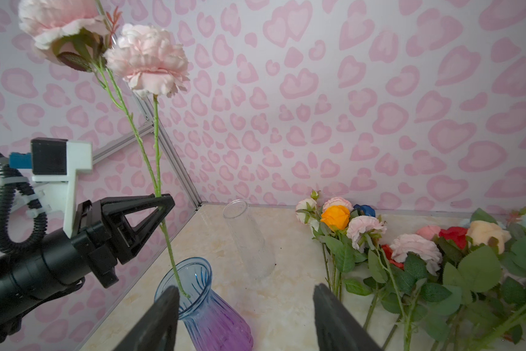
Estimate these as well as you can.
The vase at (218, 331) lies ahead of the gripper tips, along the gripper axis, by 144 mm.
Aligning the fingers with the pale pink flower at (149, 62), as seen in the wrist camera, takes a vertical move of 93 mm up.
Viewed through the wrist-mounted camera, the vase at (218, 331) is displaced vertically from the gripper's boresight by 291 mm down.
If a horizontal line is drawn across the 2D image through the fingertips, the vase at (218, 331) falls below it.
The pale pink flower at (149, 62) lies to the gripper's left.
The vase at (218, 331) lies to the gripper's left.
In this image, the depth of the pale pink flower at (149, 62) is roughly 192 mm.
